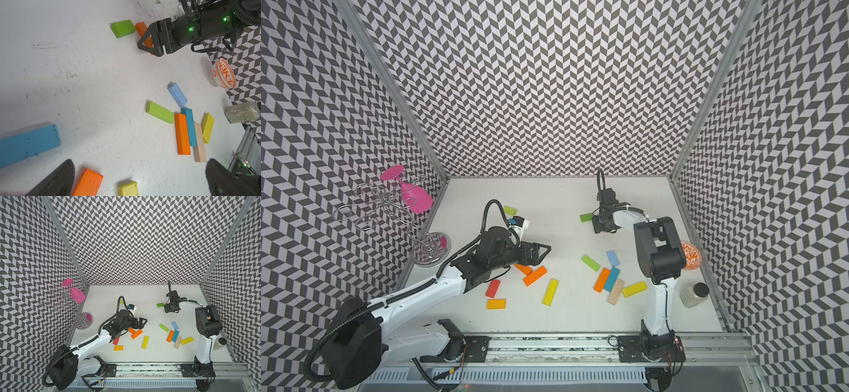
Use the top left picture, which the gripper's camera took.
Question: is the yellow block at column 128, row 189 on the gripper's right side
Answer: No

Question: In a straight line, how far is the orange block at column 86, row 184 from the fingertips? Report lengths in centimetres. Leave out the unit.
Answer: 13.2

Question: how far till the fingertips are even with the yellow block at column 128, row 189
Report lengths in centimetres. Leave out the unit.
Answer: 5.7

